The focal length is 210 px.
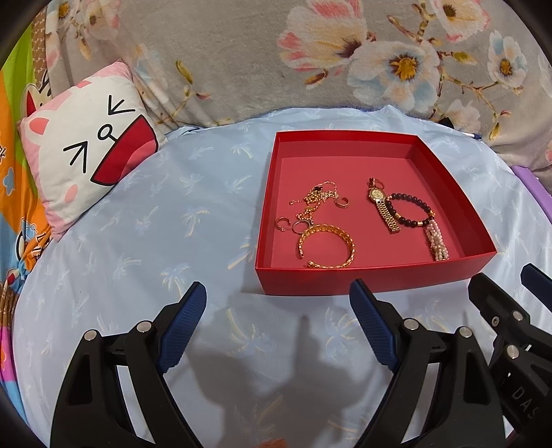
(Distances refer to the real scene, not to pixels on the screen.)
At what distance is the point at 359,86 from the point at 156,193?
1.494ft

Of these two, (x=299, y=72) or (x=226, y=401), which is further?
(x=299, y=72)

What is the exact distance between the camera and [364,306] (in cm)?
9.1

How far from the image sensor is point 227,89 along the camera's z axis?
0.399m

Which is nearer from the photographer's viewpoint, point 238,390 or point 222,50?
point 238,390

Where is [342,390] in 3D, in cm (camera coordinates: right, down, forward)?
(5.0, 12.8, 11.9)

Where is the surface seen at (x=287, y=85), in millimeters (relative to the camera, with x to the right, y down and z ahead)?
(25, -298, 387)

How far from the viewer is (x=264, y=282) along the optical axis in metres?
0.167

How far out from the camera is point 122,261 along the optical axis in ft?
0.742

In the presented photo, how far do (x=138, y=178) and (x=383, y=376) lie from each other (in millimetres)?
486

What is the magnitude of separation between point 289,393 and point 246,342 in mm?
57

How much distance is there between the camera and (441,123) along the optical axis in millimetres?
372

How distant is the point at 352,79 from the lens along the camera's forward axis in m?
0.349

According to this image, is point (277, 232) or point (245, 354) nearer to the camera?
point (245, 354)

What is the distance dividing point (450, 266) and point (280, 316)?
15.8cm

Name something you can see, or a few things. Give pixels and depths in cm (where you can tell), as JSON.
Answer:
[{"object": "red box", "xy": [376, 277], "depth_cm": 14.9}, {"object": "blue bedsheet", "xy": [138, 248], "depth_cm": 24.0}, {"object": "gold watch", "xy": [382, 209], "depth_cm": 23.7}, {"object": "dark bead bracelet", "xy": [412, 210]}, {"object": "gold bangle", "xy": [326, 245]}]

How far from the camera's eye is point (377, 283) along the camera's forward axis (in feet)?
0.518

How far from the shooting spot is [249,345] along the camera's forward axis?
6.08 inches
